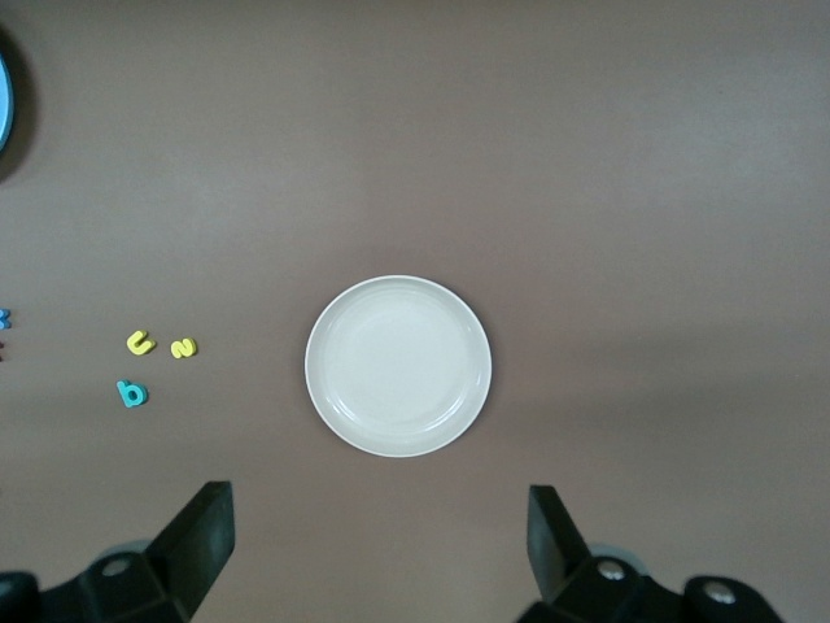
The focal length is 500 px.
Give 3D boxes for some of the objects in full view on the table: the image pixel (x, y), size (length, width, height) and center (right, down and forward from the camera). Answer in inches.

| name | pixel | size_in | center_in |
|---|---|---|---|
| white plate | [396, 365] | [7.6, 7.6, 0.7] | [-0.7, 2.4, 21.6] |

